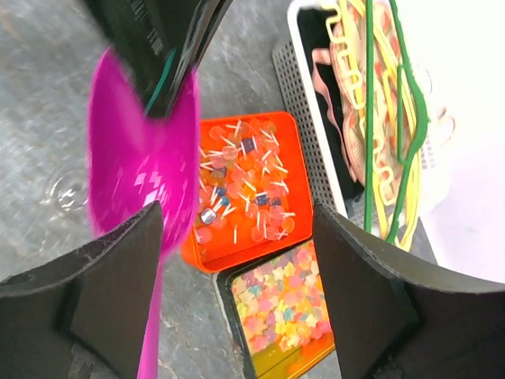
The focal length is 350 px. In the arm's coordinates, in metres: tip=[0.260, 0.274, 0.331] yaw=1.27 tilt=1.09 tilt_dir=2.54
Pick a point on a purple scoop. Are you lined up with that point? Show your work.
Purple scoop: at (144, 160)
Where the gripper would land if lowered vertically: (202, 212)
Gap right in the image ≈ -0.023 m
Gap up in the image ≈ 0.030 m
Image right, in the arm's axes = (cos(yaw), sin(yaw)) = (cos(1.27), sin(1.27)) = (0.296, 0.955)
Image up, in the arm's axes = (-sin(yaw), cos(yaw)) = (-0.955, 0.296)
Move = gap right × image right + gap up × image up = -0.023 × (0.296, 0.955) + 0.030 × (-0.955, 0.296) = (-0.035, -0.013) m
New position = tip + move = (0.260, 0.274) + (-0.035, -0.013) = (0.225, 0.261) m
Distance to move = √((-0.035)² + (-0.013)²) = 0.037 m
Lined up (within 0.02 m)? 0.037 ≥ 0.02, so no
